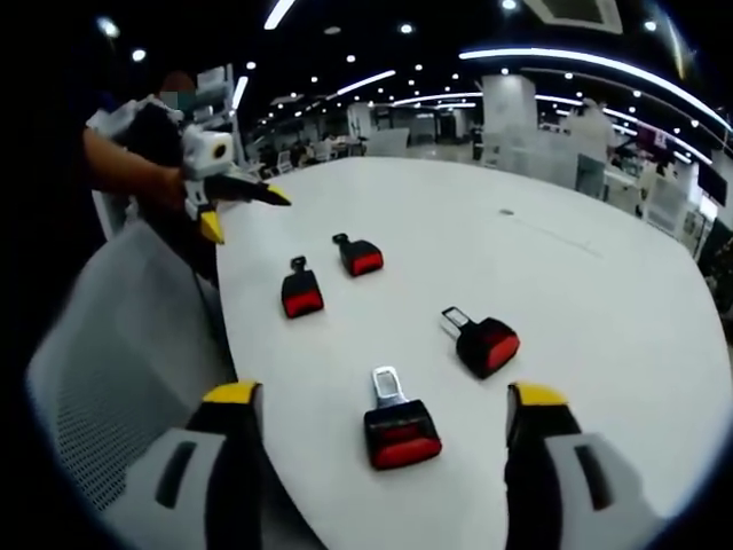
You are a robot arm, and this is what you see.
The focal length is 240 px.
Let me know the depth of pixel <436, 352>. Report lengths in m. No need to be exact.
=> 0.23 m
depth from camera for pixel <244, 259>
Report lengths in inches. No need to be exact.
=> 18 in
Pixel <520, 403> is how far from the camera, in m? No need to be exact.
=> 0.08 m
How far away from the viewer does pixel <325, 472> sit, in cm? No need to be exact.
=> 14 cm
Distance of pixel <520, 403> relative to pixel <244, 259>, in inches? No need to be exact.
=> 20 in
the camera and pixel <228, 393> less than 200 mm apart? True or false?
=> true
